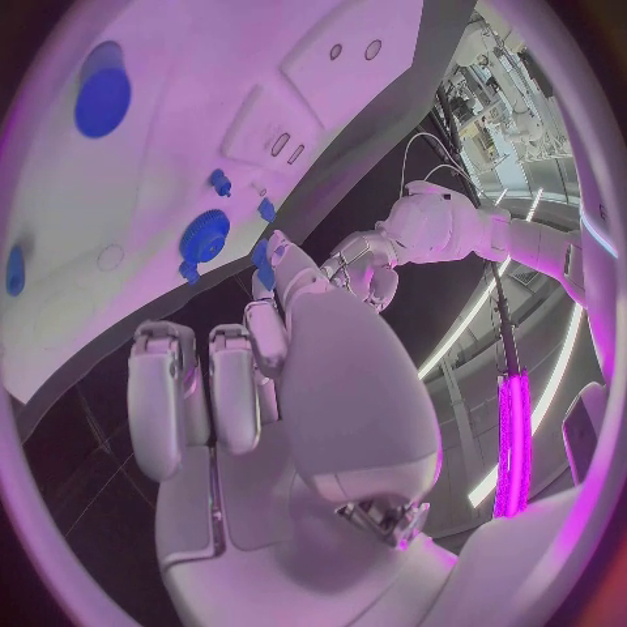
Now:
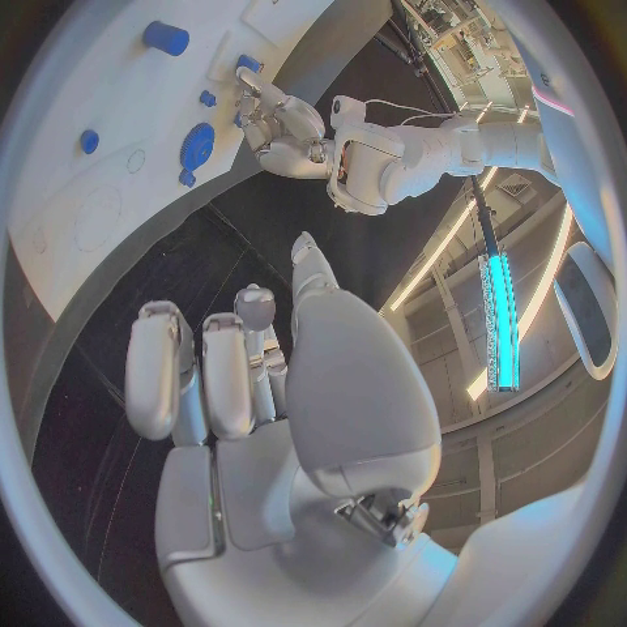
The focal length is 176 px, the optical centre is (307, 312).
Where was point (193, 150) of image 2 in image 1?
[198, 242]
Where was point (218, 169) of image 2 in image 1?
[232, 257]
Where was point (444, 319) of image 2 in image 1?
[450, 413]
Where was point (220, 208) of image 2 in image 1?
[235, 274]
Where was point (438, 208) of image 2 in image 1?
[454, 305]
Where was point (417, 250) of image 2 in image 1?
[430, 348]
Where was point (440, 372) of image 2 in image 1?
[441, 468]
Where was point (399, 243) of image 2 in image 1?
[412, 340]
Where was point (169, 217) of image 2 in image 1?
[166, 302]
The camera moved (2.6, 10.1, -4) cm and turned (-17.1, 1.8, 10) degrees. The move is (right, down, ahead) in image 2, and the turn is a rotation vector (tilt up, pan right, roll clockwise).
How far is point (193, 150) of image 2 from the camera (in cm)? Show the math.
Same point in image 1: (198, 242)
Lens distortion: too large to triangulate
Depth ≈ 17.3 cm
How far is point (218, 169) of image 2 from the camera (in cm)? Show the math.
Same point in image 1: (232, 257)
Lens distortion: too large to triangulate
Depth ≈ 29.5 cm
